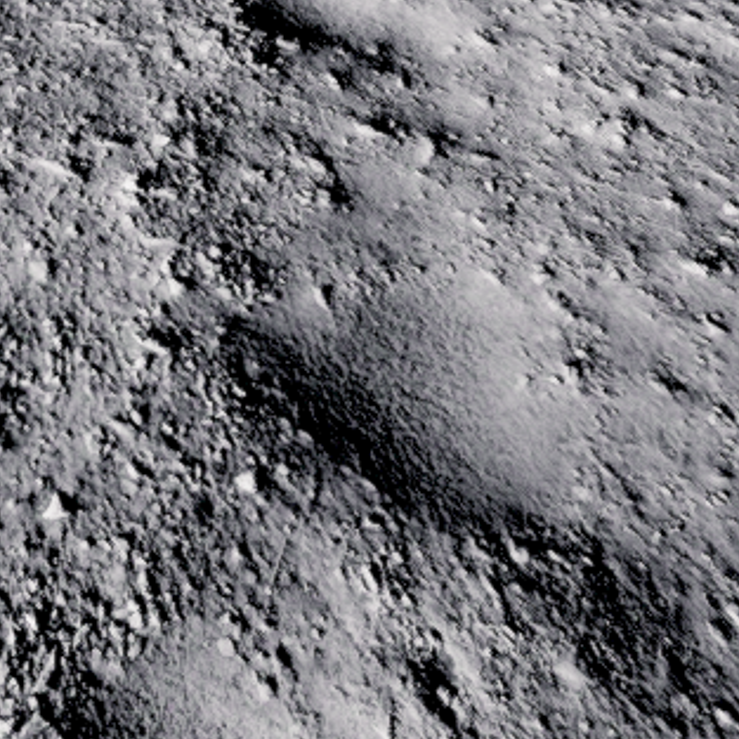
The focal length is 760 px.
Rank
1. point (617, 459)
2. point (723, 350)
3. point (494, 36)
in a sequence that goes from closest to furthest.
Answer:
point (617, 459) → point (723, 350) → point (494, 36)

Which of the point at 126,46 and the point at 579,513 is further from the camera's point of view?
the point at 126,46

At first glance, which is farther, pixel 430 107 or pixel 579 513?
pixel 430 107

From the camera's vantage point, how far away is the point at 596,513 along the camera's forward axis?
2.29 metres

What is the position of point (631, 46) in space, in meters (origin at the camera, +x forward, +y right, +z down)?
(3.80, 1.28, -1.62)

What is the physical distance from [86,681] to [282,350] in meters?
1.05

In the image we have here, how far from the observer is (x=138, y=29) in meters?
3.34

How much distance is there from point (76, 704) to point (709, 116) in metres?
3.36

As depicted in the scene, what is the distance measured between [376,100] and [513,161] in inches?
25.8

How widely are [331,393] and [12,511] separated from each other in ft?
3.13

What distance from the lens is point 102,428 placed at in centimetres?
213

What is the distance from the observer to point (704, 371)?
2.67 m

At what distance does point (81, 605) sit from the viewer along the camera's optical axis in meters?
1.86

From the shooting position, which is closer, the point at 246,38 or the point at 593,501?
the point at 593,501

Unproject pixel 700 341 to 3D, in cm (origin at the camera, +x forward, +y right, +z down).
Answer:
(274, 105, -13)

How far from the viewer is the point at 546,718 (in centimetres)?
196

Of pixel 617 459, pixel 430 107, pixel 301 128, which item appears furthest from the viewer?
pixel 430 107

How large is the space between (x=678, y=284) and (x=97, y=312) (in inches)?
79.5

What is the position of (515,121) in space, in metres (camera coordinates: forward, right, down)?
(3.34, 0.63, -1.10)

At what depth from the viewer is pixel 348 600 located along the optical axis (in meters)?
2.01

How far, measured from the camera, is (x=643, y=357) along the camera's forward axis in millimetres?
2656

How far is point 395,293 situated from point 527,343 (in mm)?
445

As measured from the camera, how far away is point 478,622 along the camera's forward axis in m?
2.05
